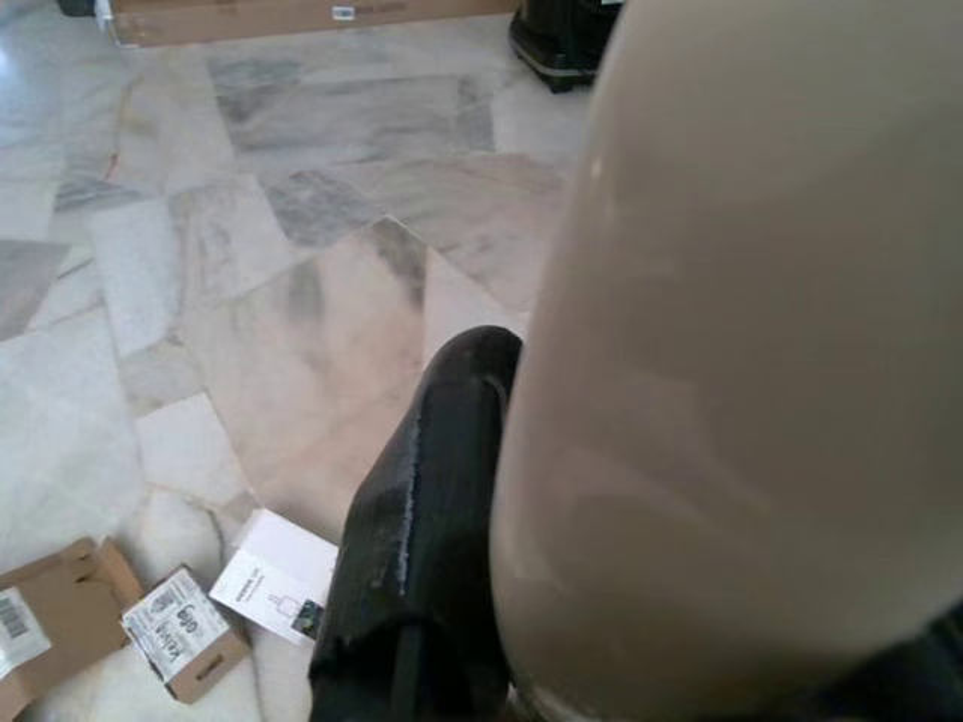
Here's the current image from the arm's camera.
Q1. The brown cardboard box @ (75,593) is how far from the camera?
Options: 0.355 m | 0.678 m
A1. 0.678 m

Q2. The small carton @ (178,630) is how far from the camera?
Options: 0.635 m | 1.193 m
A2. 0.635 m

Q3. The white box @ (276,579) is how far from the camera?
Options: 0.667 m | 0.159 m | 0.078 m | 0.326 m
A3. 0.667 m

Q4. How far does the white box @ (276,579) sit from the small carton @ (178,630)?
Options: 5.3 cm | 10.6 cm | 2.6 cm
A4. 10.6 cm

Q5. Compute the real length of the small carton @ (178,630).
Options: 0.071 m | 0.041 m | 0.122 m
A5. 0.122 m

